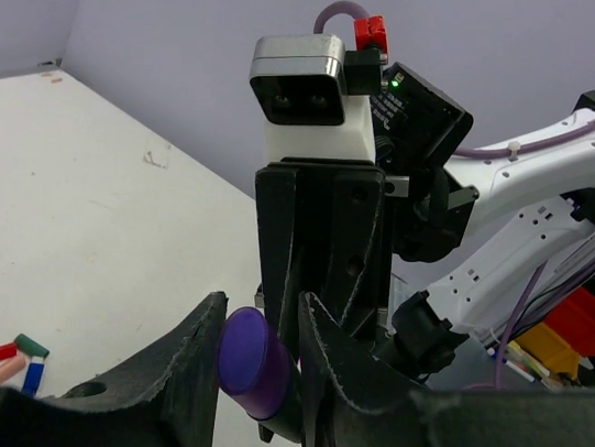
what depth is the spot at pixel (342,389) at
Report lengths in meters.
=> 0.069 m from the camera.
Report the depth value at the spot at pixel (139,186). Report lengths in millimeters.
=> Around 662 mm.
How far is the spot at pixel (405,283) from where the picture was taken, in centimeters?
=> Approximately 88.7 cm.
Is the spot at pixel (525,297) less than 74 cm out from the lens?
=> yes
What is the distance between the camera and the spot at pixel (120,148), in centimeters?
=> Depth: 71.3 cm.
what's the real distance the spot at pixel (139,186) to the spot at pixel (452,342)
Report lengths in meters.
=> Approximately 0.501 m.
